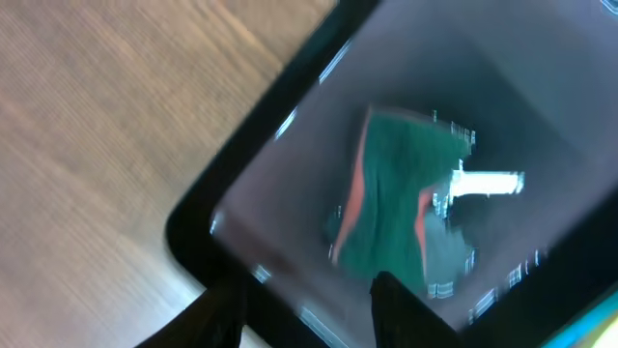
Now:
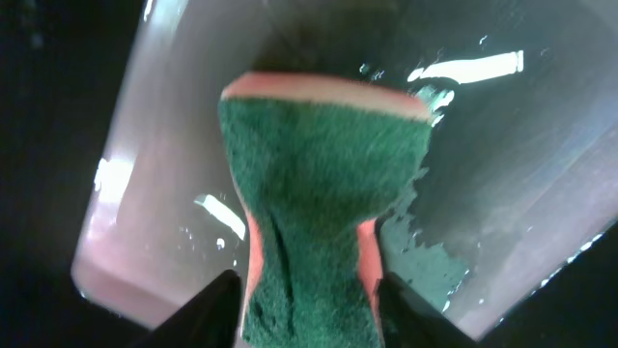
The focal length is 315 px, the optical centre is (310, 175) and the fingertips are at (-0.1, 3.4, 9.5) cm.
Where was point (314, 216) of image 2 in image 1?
[407, 176]
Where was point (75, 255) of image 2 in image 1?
[221, 198]
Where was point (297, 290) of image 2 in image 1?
[385, 223]
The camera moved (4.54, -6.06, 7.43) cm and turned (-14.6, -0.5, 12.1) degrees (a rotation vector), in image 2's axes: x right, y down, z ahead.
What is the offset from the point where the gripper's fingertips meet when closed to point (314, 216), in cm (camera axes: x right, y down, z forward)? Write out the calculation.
Match in image 1: (407, 176)
Lens distortion: small
Without the rotation = (407, 176) rotated by (14.6, 0.5, -12.1) degrees = (403, 73)
Parallax in y = 73 - 216 = -143 px
Pixels from centre = 73 - 175 = -102 px
Depth = (focal length × move down - pixels from centre × move ahead) / parallax = (315 × (-6.06) - (-102) × 7.43) / (-143) = (-1908.9 - (-757.86)) / (-143) = -1151.04 / (-143) = 8.0 cm
Right of the camera = (x - centre x) × depth / focal length = (314 - 310) × 8.0 / 315 = 0.1 cm
Down from the camera = (y - centre y) × depth / focal length = (216 - 175) × 8.0 / 315 = 1.0 cm
From the fingertips = (right, down, depth) - fingertips = (0.1, 1.0, 8.0) - (-0.1, 3.4, 9.5) = (0.2, -2.4, -1.5) cm
Is that point where the fingertips would close? no
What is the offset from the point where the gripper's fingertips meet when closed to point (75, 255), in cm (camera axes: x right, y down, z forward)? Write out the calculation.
Match in image 1: (221, 198)
Lens distortion: small
Without the rotation = (221, 198) rotated by (14.6, 0.5, -12.1) degrees = (222, 136)
Parallax in x = 222 - 75 = 147 px
Pixels from centre = 222 - 310 = -88 px
Depth = (focal length × move right - pixels from centre × move ahead) / parallax = (315 × 4.54 - (-88) × 7.43) / 147 = (1430.1 - (-653.84)) / 147 = 2083.94 / 147 = 14.2 cm
Right of the camera ≈ -10.8 cm
Down from the camera ≈ 3.7 cm
From the fingertips = (right, down, depth) - fingertips = (-10.8, 3.7, 14.2) - (-0.1, 3.4, 9.5) = (-10.7, 0.3, 4.7) cm
Is that point where the fingertips would close? no
